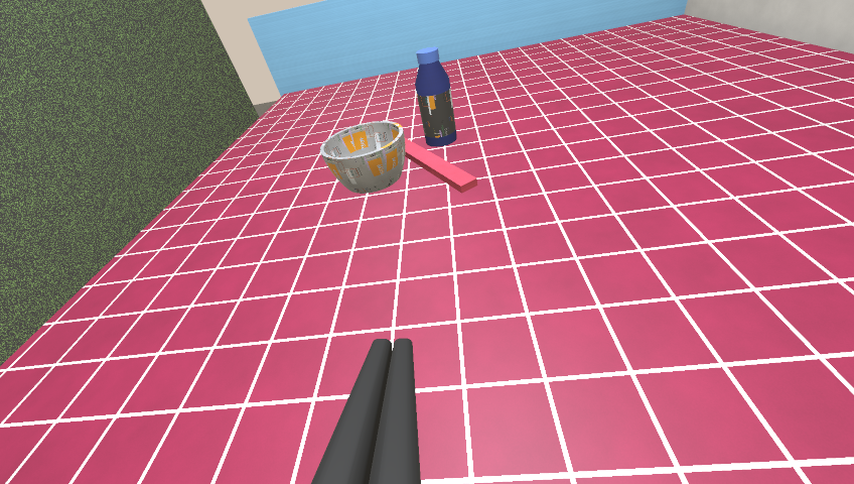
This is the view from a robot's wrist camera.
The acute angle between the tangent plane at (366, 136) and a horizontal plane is 82°.
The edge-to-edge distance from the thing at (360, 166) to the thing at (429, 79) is 53 millimeters.
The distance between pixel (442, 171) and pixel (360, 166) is 105 millimeters.
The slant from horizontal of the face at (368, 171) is 79°.
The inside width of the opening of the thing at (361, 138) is 102 millimeters.
